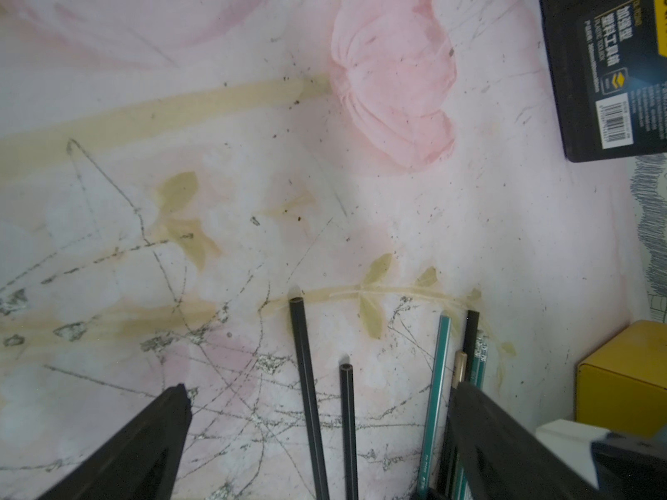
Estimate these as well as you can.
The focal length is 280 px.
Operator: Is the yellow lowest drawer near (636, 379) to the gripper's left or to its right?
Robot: Right.
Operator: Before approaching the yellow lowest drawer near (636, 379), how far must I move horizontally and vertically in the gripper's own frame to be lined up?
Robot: Right 31.3 cm and down 15.0 cm.
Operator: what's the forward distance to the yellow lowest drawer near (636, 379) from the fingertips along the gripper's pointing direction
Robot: Around 12.8 cm.
